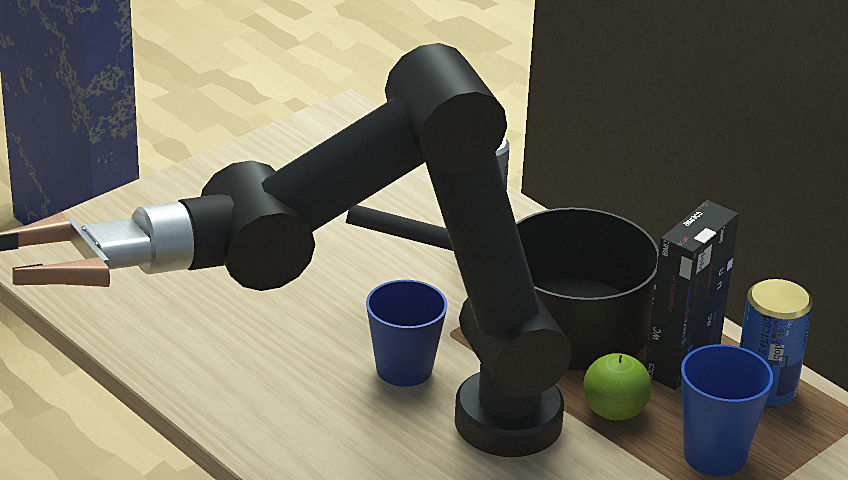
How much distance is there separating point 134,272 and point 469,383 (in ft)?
1.42

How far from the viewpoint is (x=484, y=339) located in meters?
2.05

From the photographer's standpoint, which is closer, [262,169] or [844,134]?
[262,169]

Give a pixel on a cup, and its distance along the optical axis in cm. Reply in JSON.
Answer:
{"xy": [722, 406], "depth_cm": 202.6}

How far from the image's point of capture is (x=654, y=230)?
2.87m

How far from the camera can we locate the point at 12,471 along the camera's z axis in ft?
10.08

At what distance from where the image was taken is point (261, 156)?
2.55 meters

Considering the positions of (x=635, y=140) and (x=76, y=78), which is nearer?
(x=635, y=140)

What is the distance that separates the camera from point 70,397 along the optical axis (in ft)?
10.55

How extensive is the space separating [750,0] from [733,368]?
647 millimetres

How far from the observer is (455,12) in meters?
4.26

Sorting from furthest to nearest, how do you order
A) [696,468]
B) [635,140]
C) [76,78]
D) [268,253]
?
[76,78], [635,140], [696,468], [268,253]

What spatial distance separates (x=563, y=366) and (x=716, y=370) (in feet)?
0.53

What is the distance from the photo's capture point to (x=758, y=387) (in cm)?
208.4

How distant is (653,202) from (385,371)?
2.549 feet

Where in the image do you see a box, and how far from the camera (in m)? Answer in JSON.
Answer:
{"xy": [690, 289], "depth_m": 2.131}

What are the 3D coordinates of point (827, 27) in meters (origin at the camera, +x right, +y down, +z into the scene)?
(0.480, -0.253, 2.506)

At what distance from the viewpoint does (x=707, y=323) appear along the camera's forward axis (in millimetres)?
2204

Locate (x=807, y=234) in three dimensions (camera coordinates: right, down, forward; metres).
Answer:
(0.484, -0.007, 2.658)
